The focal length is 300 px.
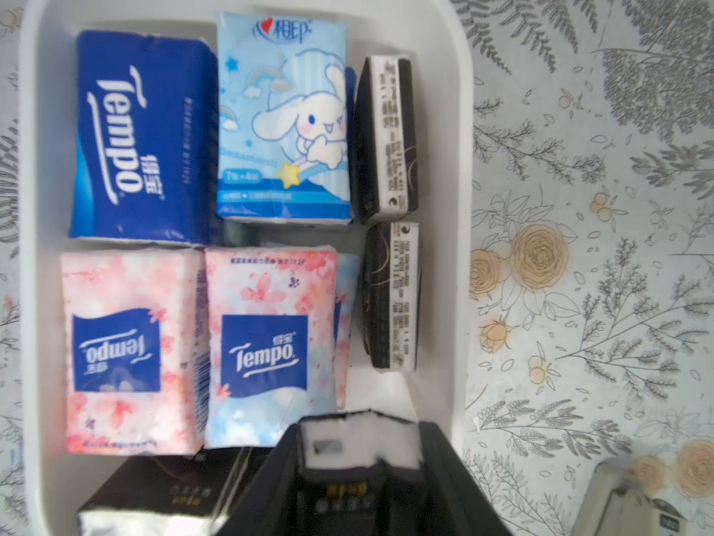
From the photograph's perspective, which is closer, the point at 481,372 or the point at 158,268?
the point at 158,268

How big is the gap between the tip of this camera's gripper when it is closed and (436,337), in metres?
0.05

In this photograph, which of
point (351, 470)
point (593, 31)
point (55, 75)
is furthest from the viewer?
point (593, 31)

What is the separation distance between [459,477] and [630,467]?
220 millimetres

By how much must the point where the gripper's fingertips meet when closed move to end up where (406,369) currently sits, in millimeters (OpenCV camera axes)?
(20, -9, 37)

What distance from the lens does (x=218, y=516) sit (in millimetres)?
114

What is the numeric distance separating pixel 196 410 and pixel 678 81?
327 mm

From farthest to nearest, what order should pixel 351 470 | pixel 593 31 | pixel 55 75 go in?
pixel 593 31 → pixel 55 75 → pixel 351 470

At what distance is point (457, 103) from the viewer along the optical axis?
0.12 metres

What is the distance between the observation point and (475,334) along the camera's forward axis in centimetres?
18.8

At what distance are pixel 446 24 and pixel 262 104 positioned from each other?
0.08 m

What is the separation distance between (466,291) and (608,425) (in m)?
0.17

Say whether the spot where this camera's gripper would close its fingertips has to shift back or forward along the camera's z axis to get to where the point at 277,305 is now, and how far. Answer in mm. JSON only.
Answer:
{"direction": "forward", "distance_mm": 20}

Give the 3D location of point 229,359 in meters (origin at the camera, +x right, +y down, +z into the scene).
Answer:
(-0.048, 0.032, 0.114)

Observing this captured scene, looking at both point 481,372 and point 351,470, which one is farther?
point 481,372

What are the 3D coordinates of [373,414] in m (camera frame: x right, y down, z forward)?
(0.005, 0.043, 0.094)

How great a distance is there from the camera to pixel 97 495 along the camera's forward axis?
114 mm

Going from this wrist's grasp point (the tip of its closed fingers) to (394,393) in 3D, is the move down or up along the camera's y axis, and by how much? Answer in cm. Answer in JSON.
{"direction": "down", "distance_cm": 2.1}

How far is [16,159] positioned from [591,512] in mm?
397

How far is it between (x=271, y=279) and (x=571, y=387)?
0.20 meters

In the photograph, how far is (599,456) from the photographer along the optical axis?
0.20 meters

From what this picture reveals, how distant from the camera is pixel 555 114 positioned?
18.7cm

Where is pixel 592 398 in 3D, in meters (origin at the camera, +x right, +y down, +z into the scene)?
(0.155, 0.080, 0.195)

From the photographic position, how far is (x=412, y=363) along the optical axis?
133 mm

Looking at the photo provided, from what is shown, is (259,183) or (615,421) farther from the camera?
(615,421)

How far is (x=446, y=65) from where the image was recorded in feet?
0.39

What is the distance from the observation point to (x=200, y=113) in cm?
11.3
